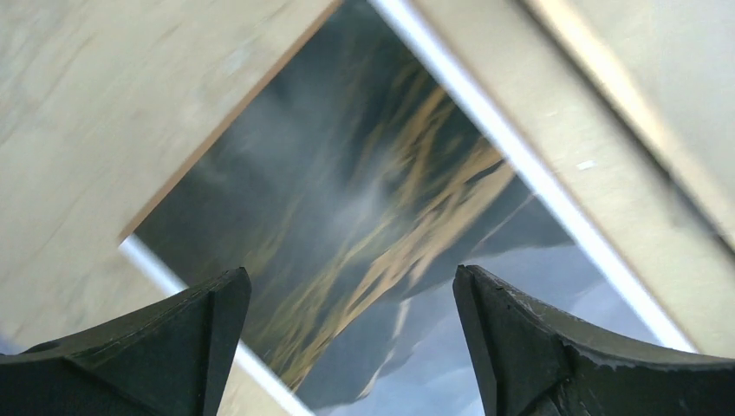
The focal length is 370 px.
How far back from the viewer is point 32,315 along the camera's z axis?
354 mm

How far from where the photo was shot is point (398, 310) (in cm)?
30.6

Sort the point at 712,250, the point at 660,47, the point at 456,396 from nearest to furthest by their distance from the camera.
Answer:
the point at 660,47 → the point at 712,250 → the point at 456,396

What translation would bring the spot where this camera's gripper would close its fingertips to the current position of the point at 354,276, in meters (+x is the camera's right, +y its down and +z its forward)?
(-0.007, 0.027, 0.155)

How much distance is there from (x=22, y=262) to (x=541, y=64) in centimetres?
47.1

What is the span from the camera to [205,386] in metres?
0.11

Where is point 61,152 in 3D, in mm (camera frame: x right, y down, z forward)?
(-261, -49, 309)

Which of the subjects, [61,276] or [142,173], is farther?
[61,276]

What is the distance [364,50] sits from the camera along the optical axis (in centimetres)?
26.0

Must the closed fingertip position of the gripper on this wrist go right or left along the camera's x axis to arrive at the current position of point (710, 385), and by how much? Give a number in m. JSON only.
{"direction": "right", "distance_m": 0.048}

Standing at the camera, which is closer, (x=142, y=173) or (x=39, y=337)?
(x=142, y=173)

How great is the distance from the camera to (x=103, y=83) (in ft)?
0.95

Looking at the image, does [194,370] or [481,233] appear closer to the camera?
[194,370]

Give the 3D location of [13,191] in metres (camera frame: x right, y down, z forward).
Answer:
(-0.316, -0.018, 0.324)

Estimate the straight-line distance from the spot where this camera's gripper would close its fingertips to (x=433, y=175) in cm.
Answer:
14.8

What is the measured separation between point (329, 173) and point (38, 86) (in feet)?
0.81

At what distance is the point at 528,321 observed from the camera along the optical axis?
89mm

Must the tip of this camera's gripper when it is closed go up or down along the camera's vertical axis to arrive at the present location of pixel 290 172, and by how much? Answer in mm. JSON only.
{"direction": "up", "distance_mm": 55}

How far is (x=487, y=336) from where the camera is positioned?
119 mm

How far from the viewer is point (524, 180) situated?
0.886ft

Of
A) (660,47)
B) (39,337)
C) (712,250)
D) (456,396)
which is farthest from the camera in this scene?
(39,337)

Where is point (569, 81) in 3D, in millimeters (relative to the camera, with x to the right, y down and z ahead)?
(134, -88, 252)

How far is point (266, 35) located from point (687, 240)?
1.114 feet

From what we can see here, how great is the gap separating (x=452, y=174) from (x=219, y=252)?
20.1cm

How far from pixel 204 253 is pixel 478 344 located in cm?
25.9

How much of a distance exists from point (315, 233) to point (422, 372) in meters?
0.15

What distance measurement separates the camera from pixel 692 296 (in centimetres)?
27.6
